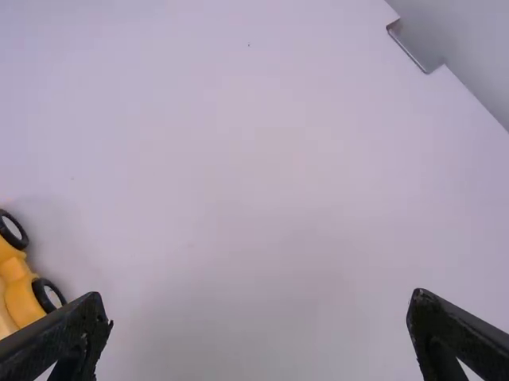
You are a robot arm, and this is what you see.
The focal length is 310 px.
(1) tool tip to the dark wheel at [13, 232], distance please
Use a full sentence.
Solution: The distance separating the dark wheel at [13, 232] from the fingertips is 160 mm.
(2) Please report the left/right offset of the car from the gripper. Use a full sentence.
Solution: The TCP must translate sideways to align with the car, by 114 mm to the left.
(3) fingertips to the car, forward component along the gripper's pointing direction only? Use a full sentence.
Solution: Moving straight along its axis, the tool tip reaches the level of the car after 46 mm.
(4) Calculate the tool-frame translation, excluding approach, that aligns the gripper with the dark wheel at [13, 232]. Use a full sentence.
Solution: In the gripper frame, pointing the fingers straight at the dark wheel at [13, 232] calls for a shift of 139 mm to the left and 23 mm down.
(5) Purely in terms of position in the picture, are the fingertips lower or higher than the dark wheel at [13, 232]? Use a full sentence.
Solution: The fingertips are lower in the picture.
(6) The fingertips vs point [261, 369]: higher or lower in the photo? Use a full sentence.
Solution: The fingertips are higher in the photo.
